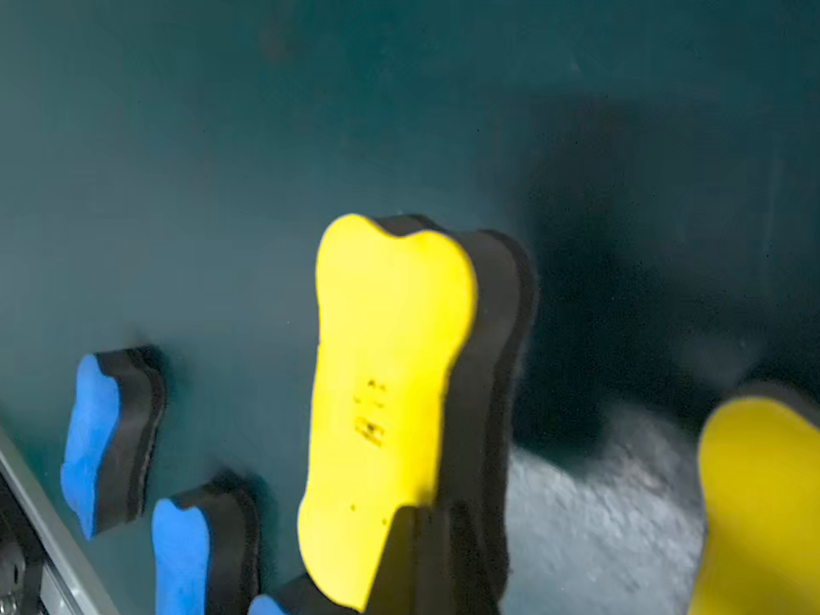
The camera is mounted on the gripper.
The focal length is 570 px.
How wide does the hand have to open to take the blue eraser near (119, 397), in millimeters? Format: JSON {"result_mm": 37}
The blue eraser near (119, 397) is how far from the camera, in millimeters? Format: JSON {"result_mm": 227}
